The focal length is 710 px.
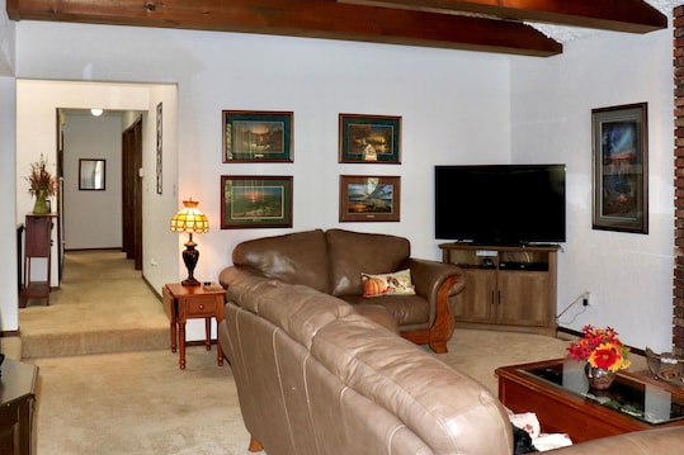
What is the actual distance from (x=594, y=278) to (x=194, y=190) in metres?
3.60

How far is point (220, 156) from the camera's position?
623 centimetres

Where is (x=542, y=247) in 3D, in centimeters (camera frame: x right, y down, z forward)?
(184, 19, 652)

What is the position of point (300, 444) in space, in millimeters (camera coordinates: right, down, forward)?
(-154, 797, 2635)

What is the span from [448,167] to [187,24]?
2.83 meters

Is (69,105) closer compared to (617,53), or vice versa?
(617,53)

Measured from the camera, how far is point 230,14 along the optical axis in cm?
546

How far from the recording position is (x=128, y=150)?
36.9 feet

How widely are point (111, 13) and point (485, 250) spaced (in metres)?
3.80

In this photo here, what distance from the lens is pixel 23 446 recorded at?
2462 millimetres

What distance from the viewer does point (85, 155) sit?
42.9 feet

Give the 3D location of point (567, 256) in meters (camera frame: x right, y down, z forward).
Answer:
(2.11, 0.27, 6.63)

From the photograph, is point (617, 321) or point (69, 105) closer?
point (617, 321)

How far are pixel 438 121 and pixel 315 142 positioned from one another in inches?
51.6

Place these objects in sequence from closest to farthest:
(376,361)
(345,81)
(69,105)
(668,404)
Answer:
1. (376,361)
2. (668,404)
3. (345,81)
4. (69,105)

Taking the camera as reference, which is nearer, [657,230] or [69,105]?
[657,230]

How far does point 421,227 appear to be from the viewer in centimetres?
700

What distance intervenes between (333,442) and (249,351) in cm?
98

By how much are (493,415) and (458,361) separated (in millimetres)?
4025

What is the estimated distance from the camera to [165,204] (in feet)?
23.2

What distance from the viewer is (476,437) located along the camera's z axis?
1.64m

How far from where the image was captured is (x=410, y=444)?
1.73 meters

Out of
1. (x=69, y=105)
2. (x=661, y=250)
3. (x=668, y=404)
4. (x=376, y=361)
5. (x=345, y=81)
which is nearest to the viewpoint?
(x=376, y=361)
